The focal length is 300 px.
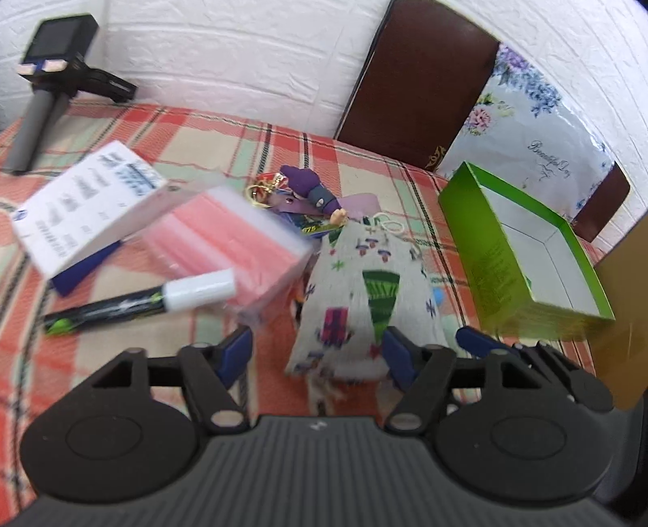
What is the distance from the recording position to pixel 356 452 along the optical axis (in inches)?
2.00

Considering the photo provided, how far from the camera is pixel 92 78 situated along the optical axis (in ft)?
0.729

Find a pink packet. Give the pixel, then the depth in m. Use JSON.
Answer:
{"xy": [230, 235], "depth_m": 0.196}

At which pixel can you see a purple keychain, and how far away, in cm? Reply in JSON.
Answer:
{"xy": [307, 185], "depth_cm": 24.5}

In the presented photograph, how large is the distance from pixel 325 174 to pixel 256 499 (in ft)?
1.087

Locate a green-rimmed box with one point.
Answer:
(522, 259)

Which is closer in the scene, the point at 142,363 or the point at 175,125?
the point at 142,363

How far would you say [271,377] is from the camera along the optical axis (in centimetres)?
17.9

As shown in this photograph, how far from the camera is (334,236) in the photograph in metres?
0.202

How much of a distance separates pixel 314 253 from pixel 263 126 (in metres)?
0.236

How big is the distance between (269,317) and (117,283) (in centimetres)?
11.1

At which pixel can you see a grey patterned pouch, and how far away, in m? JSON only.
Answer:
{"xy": [364, 292], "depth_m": 0.172}

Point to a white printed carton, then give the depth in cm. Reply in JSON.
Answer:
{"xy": [84, 202], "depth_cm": 16.3}

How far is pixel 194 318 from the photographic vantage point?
0.183 m

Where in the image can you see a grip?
(53, 53)

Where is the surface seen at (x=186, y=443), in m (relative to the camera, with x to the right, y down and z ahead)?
(-0.026, 0.037, 0.049)

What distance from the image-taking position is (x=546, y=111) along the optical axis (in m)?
0.355

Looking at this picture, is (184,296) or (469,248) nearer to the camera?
(184,296)

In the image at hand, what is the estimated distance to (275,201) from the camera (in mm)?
249

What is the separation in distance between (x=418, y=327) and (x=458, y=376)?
8.3 cm

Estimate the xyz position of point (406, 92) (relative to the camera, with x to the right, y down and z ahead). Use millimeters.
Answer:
(125, -234, 359)

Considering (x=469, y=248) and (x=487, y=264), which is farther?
(x=469, y=248)

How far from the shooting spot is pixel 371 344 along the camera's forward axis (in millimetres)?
162
